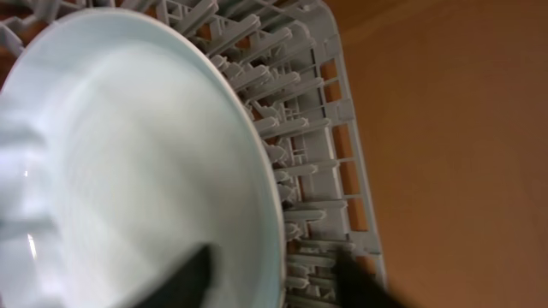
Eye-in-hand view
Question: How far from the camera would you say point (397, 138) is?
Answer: 48.5 cm

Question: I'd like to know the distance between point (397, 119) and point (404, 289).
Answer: 30.7 cm

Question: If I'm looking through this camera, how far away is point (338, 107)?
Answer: 39.3 cm

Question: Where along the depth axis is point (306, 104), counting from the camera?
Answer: 40.5 cm

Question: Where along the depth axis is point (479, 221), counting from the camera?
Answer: 42.2 cm

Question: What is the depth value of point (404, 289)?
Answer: 49.8 cm

